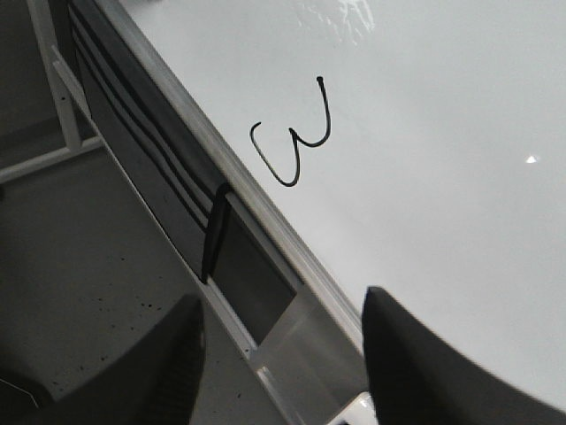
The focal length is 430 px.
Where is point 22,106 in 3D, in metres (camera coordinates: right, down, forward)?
(-0.654, -0.239, 1.081)

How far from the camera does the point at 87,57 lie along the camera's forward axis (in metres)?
0.634

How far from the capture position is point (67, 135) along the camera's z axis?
117.2cm

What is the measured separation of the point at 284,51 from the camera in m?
0.330

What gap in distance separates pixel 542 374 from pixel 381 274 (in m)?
0.107

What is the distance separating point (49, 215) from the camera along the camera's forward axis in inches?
46.58

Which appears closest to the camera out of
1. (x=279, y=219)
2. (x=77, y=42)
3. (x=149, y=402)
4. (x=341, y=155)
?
(x=149, y=402)

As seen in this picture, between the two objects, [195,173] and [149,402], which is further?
[195,173]

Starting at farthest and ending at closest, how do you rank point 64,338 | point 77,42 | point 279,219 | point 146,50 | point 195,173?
1. point 64,338
2. point 77,42
3. point 195,173
4. point 146,50
5. point 279,219

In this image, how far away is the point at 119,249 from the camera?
117.3cm

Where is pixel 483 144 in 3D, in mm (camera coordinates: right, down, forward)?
(116, -35, 258)

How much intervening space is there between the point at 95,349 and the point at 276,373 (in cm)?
61.5

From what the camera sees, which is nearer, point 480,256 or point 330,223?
point 480,256

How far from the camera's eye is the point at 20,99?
1.059 metres

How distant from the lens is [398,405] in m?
0.089

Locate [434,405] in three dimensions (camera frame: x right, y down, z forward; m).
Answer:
(0.024, 0.032, 0.070)

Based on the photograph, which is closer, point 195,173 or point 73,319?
point 195,173

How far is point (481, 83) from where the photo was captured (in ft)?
0.839

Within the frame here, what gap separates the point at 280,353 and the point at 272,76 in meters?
0.370

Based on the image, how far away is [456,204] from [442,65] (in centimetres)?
8.6

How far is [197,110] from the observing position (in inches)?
14.85

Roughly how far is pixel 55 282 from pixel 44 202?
0.240 metres

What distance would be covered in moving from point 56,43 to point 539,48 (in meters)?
0.931
